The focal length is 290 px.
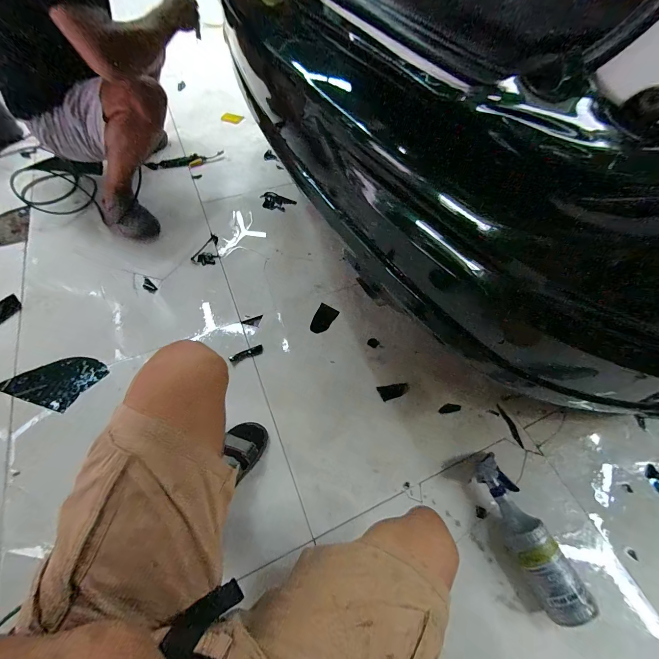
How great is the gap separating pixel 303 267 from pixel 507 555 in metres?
0.955

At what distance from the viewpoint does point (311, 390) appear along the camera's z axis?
0.783 metres

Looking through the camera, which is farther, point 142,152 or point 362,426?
point 142,152

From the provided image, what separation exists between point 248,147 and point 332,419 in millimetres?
1289

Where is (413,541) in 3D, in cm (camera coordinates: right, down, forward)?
(12.9, 32.7, 45.5)

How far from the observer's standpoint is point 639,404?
404mm

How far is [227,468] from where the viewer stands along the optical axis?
39.2 cm

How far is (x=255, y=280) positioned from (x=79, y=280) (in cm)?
55.6

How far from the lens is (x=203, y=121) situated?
155.2 centimetres

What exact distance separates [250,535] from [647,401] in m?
0.730

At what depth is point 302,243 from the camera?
1079mm

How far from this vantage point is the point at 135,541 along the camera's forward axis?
288 millimetres

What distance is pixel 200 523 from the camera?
0.340 metres

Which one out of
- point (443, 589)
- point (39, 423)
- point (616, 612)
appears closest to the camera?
point (443, 589)

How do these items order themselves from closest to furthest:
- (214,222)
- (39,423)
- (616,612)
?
(616,612), (39,423), (214,222)

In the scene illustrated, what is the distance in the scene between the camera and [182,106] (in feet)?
5.498

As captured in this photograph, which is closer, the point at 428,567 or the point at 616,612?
the point at 428,567

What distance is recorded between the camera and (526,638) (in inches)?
22.98

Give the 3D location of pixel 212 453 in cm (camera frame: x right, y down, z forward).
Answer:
(-14.0, 14.8, 35.1)

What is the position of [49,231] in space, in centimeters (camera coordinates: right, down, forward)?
(-98.2, -34.4, 103.0)

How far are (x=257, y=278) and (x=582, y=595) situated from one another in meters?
1.095

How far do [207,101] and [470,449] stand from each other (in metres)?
2.110

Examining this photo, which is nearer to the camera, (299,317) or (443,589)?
(443,589)
